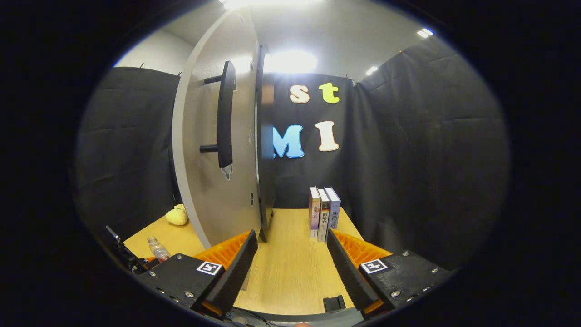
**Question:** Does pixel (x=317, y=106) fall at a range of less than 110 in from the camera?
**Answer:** yes

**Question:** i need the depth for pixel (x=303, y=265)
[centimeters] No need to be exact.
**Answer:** Somewhere near 42 cm.

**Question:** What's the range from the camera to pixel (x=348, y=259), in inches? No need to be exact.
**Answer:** Approximately 3 in.

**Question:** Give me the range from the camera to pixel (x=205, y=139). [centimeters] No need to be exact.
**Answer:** About 16 cm from the camera.

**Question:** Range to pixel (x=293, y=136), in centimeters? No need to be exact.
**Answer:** Its depth is about 118 cm.

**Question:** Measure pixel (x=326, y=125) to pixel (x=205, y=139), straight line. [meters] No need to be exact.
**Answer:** Roughly 1.18 m.

